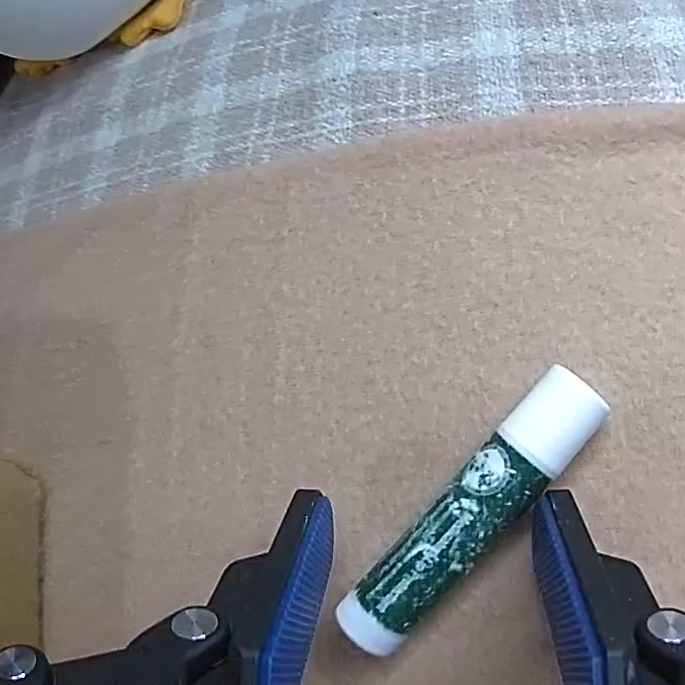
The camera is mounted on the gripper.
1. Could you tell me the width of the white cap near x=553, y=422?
19 mm
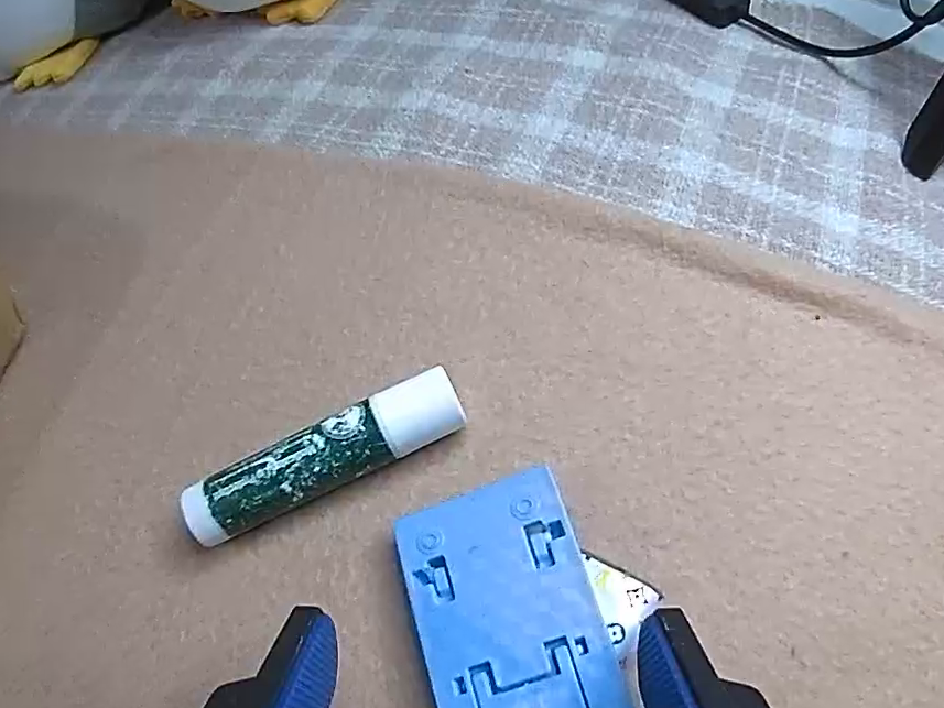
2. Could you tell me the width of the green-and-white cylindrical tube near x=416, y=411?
16 mm
